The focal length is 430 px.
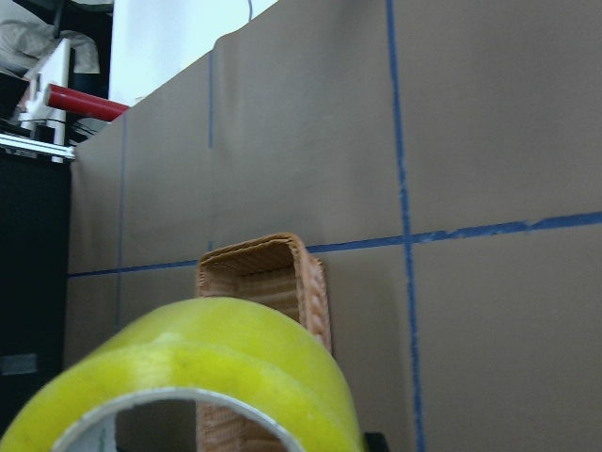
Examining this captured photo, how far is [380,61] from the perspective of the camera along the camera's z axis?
1.756ft

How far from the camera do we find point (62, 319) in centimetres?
132.3

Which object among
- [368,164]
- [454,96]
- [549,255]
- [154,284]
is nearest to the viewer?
[549,255]

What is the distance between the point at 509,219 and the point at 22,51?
105.72 inches

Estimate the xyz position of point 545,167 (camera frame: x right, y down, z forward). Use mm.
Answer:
(218, -52, 391)

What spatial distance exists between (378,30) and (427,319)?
354 millimetres

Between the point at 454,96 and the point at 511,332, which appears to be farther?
the point at 454,96

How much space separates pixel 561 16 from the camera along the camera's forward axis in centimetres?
39.2

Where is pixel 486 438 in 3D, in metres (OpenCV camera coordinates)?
(0.172, 0.199, 0.404)

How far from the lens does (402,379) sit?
1.556ft

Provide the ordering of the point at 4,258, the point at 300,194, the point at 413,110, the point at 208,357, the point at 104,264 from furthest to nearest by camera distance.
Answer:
the point at 4,258
the point at 104,264
the point at 300,194
the point at 413,110
the point at 208,357

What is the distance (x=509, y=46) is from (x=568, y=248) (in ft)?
0.66

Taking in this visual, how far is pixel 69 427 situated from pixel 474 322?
1.292ft

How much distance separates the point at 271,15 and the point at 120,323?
2.471ft

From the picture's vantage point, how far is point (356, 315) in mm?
526

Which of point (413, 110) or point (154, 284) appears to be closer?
point (413, 110)

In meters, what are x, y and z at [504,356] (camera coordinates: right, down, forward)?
(0.187, 0.121, 0.400)

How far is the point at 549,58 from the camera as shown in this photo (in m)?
0.40

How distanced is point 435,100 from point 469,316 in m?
0.23

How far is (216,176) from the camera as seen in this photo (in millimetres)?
778

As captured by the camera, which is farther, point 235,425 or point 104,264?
point 104,264

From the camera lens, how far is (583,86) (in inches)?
14.72

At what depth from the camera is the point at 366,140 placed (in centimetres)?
54.0
